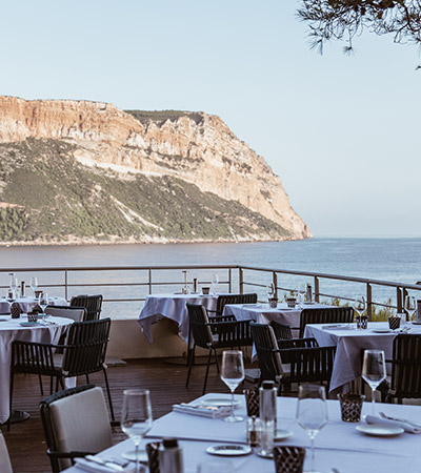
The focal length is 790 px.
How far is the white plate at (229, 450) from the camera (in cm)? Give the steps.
Opposite edges: (205, 450), (251, 450)
Real span ≈ 13.5 cm
Span in pixels = 251 - 205 = 46 px
Distance from the camera = focal length * real span / span in pixels = 790 * 13.5 / 46 = 231.8 cm
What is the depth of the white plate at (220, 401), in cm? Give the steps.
Opposite edges: (200, 401), (240, 403)
Real span ≈ 15.1 cm
Span in pixels = sqrt((240 - 200)^2 + (403 - 401)^2) = 40 px
Distance from the camera = focal length * real span / span in pixels = 790 * 15.1 / 40 = 298.2 cm
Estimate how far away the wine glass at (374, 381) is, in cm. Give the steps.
Opposite edges: (374, 349), (374, 414)
Real span ≈ 21.8 cm
Span in pixels = 414 - 349 = 65 px
Distance from the camera = focal length * real span / span in pixels = 790 * 21.8 / 65 = 265.0 cm
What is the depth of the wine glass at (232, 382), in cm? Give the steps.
Opposite edges: (232, 350), (232, 422)
Real span ≈ 23.4 cm
Span in pixels = 422 - 350 = 72 px
Distance from the camera = focal length * real span / span in pixels = 790 * 23.4 / 72 = 256.8 cm
